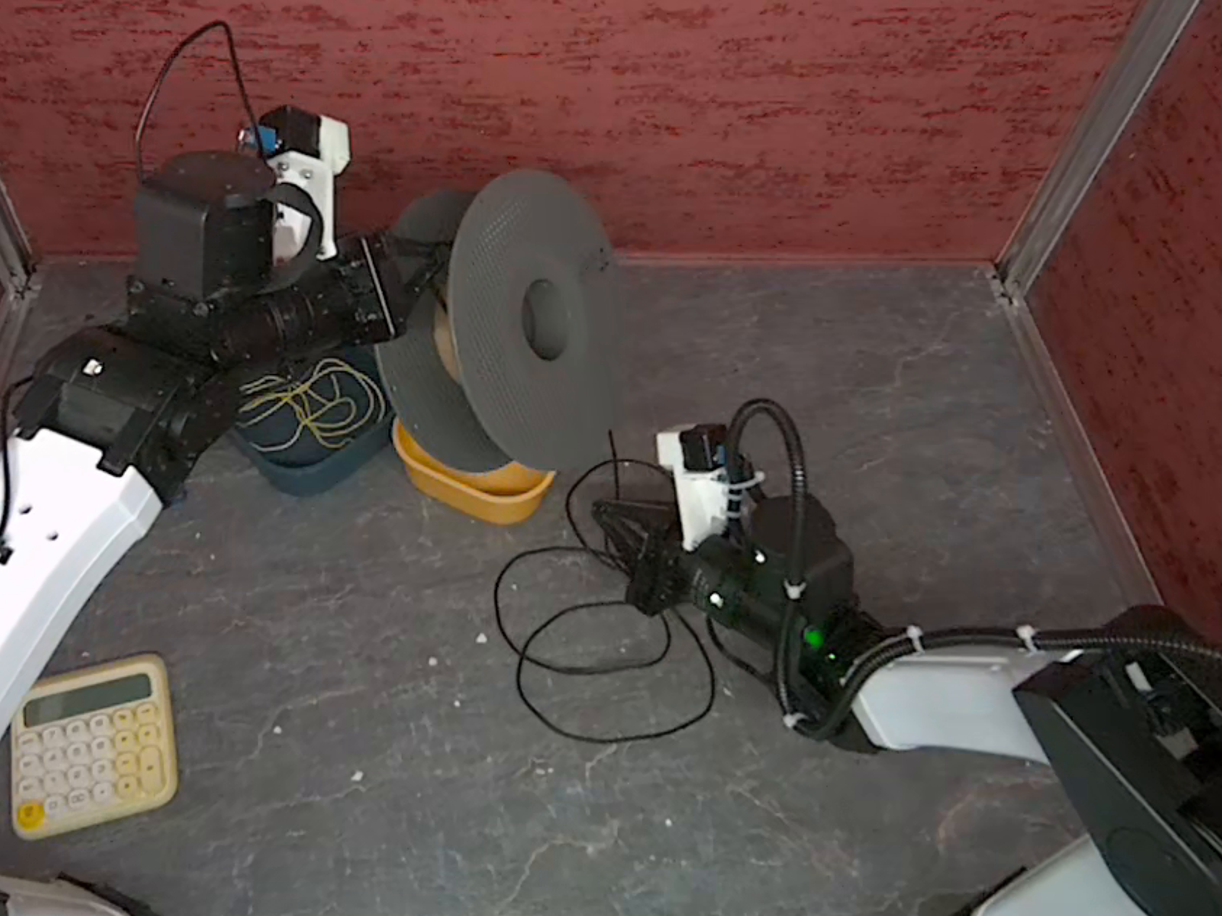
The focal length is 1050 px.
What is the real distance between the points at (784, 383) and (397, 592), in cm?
48.2
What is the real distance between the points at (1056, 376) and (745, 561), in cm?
67.5
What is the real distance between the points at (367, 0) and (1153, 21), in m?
0.74
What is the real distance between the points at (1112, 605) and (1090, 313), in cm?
33.2
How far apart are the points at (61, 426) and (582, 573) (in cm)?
60.7
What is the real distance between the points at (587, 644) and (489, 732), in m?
0.12
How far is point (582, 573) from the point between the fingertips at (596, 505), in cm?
12.6
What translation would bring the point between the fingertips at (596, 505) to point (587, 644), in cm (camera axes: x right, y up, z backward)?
-0.1, -13.3, -5.6
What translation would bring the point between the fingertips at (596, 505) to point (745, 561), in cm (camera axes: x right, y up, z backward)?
8.8, -2.0, 14.9
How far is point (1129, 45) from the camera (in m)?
1.02
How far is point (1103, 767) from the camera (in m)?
0.48
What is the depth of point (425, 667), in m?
0.93
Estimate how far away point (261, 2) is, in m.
1.01
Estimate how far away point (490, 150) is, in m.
1.13
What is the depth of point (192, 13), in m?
1.01
